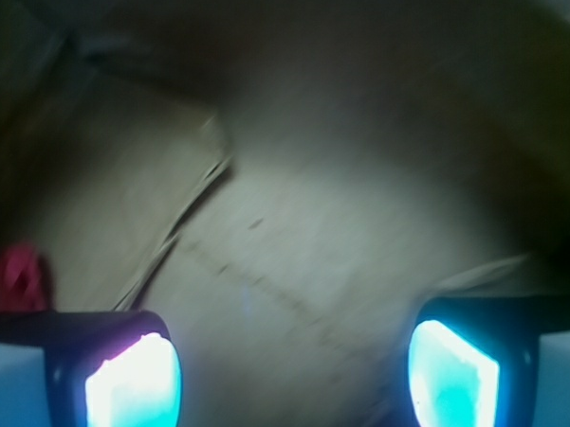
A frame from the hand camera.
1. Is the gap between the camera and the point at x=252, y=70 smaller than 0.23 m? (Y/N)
Y
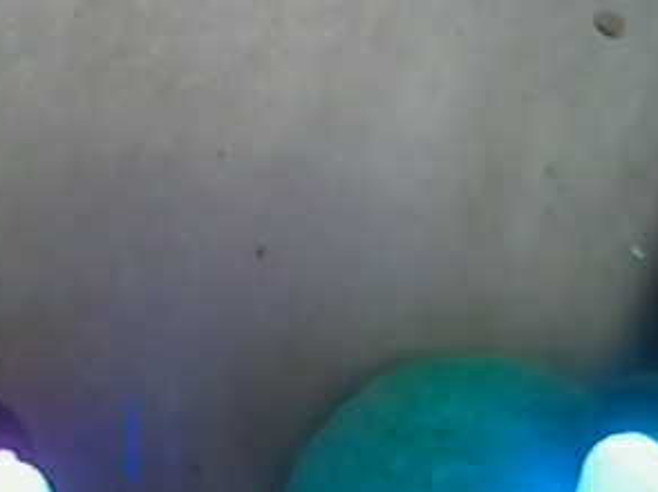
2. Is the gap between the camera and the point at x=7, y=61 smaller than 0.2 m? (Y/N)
Y
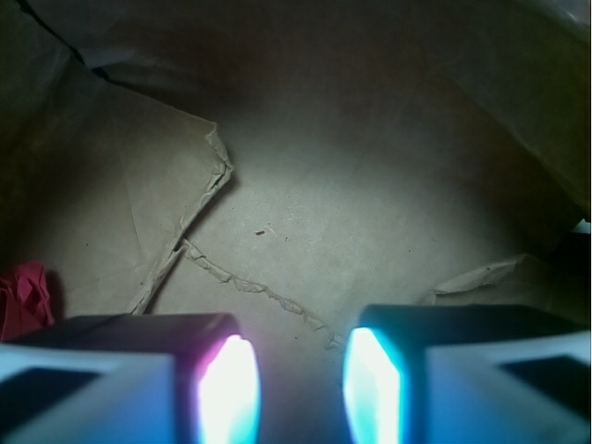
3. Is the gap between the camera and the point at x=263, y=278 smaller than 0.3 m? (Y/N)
Y
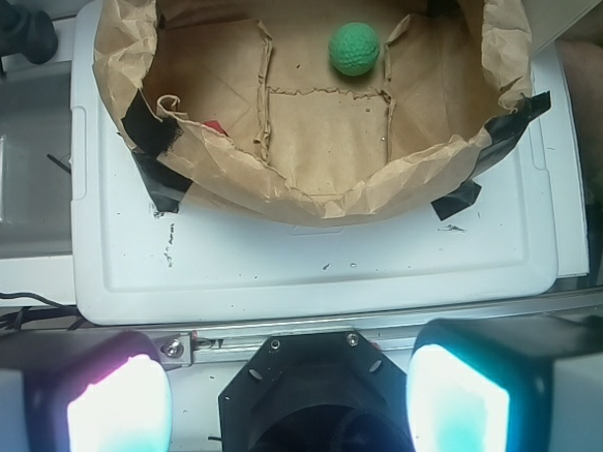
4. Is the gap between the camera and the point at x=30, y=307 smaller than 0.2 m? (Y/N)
N
